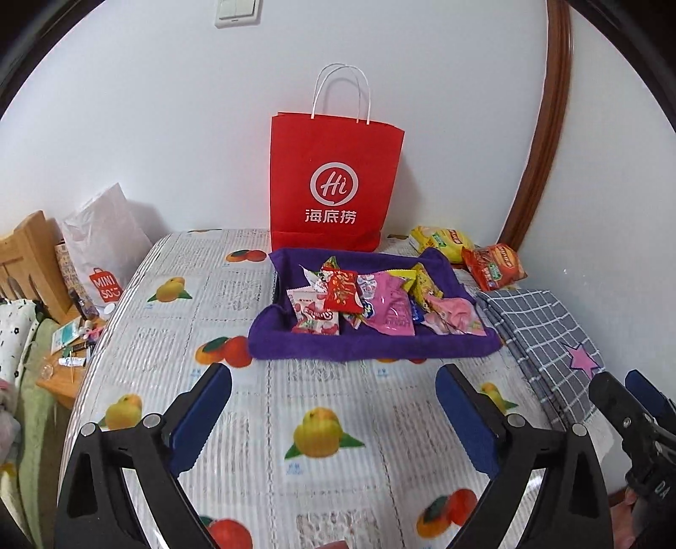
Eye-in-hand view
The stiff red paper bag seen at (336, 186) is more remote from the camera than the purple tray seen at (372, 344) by 10.2cm.
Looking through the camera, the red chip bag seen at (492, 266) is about 50.2cm away.
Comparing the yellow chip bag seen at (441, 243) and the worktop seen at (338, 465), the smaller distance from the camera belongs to the worktop.
